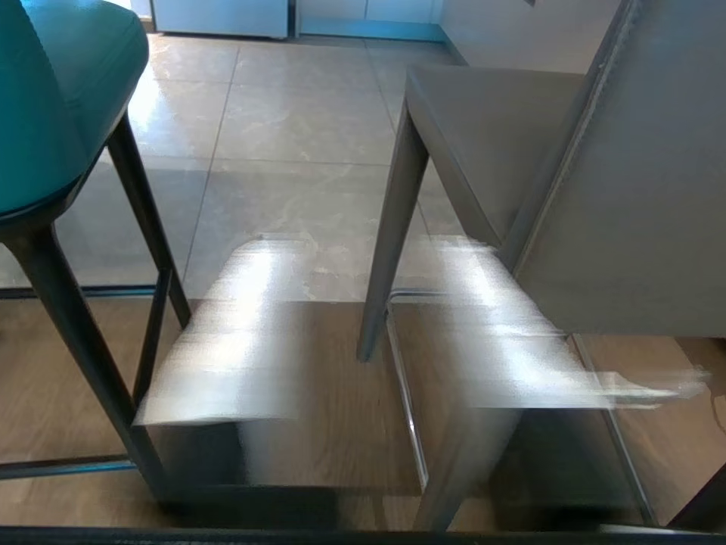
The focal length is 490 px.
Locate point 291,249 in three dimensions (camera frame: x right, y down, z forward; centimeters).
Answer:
(-17.6, -5.6, 119.8)

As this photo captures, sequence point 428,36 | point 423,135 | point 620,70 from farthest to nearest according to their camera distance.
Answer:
point 428,36 > point 423,135 > point 620,70

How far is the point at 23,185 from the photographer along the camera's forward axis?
1.142 ft

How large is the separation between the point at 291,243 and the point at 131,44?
716mm

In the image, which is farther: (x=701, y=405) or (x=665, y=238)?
(x=701, y=405)

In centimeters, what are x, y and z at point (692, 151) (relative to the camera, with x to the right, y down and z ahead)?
(16.4, -6.1, 26.1)

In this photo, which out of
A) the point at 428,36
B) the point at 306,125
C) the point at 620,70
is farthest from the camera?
the point at 428,36

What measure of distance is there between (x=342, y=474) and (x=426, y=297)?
460mm

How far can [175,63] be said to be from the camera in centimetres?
196.4

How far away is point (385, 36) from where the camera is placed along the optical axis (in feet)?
7.866

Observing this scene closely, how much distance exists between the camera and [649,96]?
239 millimetres

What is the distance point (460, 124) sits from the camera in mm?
492

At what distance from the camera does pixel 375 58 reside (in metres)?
2.209

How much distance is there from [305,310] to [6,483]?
0.605 meters

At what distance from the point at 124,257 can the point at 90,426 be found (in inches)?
16.99

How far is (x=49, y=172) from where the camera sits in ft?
1.185

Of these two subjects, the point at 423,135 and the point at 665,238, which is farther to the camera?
the point at 423,135

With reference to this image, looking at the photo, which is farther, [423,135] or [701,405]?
[701,405]

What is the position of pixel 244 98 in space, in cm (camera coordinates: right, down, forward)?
(-43.6, -64.3, 178.6)

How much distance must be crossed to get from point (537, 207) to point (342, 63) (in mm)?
2036

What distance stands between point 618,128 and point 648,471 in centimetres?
84.7

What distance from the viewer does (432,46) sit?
2379mm

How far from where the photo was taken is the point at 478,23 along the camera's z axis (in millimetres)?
1942
